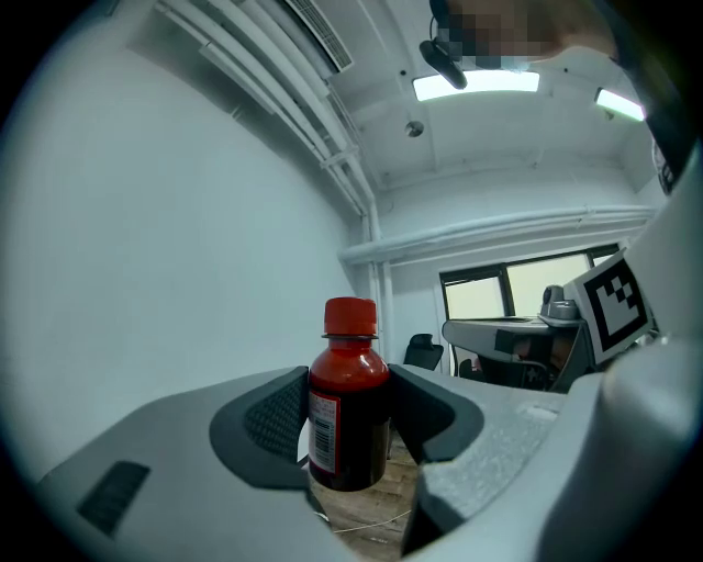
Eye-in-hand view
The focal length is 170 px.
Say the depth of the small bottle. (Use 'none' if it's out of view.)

0.09 m

